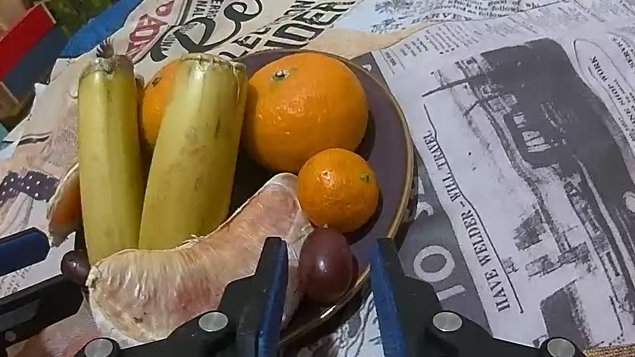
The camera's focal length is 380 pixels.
> If a laser pointer held at the peeled pomelo segment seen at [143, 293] put its dot on the dark red grape seen at [327, 257], in which direction across the image was it shining, right or left?
right
> Is a left pan the correct fix for the peeled pomelo segment being off-centre?
yes
> In image coordinates where y increases downward, which object has the smaller y value: the dark red grape seen at [327, 257] or the small orange seen at [337, 191]?
the small orange
